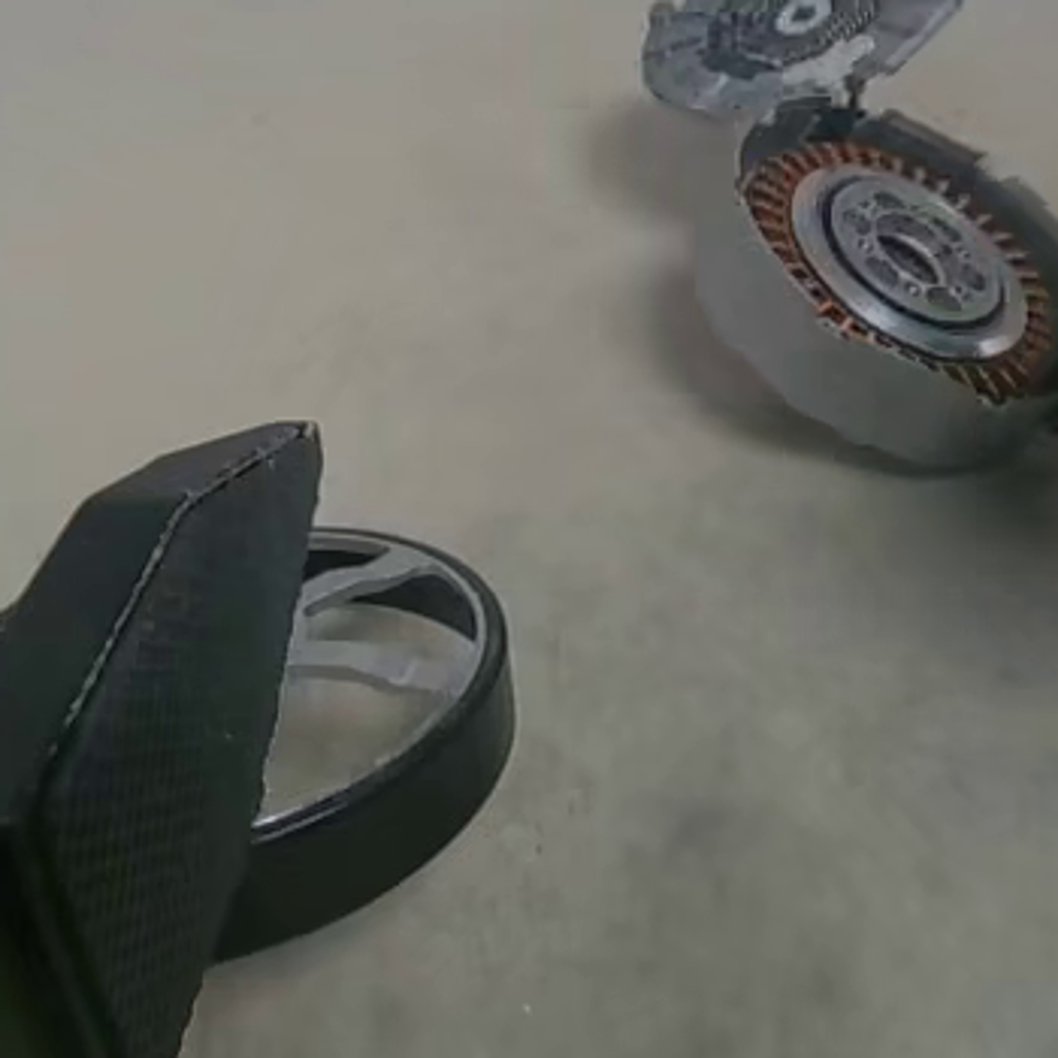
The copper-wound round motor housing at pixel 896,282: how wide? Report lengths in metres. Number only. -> 0.075
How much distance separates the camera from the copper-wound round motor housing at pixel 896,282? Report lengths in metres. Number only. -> 0.244
